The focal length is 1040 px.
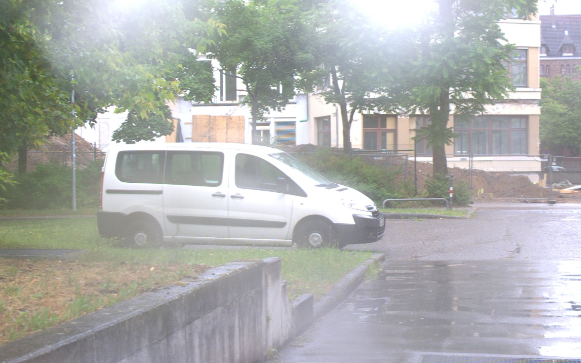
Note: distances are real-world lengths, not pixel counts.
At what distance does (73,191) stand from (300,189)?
16782mm

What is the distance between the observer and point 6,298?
6.03 metres

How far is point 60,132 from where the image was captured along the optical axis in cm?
932

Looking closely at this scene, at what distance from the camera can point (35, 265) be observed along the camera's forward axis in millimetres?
8193

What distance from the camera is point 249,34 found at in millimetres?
32616

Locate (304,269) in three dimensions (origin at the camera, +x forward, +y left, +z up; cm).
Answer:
(1347, -21, -118)

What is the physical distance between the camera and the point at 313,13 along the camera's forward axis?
41747mm

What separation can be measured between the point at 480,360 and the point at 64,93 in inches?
186

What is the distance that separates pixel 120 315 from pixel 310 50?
29.3 metres

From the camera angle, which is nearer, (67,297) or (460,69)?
(67,297)

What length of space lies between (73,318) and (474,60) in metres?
27.3

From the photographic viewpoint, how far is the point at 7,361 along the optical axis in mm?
4304

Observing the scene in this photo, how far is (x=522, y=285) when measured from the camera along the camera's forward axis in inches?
517

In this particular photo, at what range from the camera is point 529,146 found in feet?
217

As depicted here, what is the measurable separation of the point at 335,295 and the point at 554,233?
1076cm

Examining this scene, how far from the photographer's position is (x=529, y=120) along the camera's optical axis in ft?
210

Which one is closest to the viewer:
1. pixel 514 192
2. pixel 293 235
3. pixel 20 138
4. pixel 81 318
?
pixel 81 318

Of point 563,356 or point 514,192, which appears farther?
point 514,192

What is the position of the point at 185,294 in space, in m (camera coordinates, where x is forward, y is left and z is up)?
(6.25, 0.62, -0.70)

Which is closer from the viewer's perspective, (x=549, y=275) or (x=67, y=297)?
(x=67, y=297)

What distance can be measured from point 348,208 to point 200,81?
55.9 ft

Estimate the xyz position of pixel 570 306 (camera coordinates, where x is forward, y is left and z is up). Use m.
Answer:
(11.39, -3.10, -1.41)

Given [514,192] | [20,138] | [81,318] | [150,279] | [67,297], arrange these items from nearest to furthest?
[81,318] → [67,297] → [150,279] → [20,138] → [514,192]
